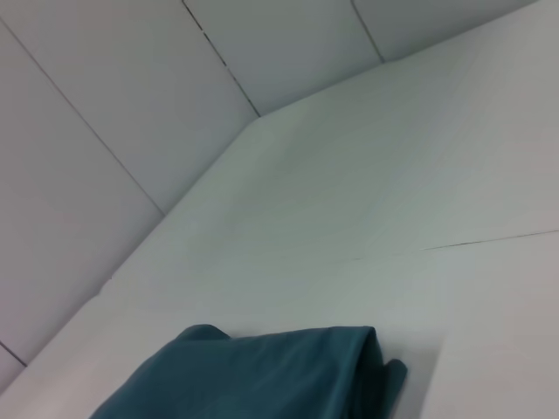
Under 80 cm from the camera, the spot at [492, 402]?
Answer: Yes.
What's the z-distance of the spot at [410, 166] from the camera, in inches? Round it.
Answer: 26 in.
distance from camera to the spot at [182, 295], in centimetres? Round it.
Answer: 75 cm.
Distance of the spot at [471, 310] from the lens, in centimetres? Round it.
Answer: 40 cm.
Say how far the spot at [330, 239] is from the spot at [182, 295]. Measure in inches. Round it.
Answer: 10 in.
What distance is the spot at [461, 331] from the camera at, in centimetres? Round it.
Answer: 39 cm.
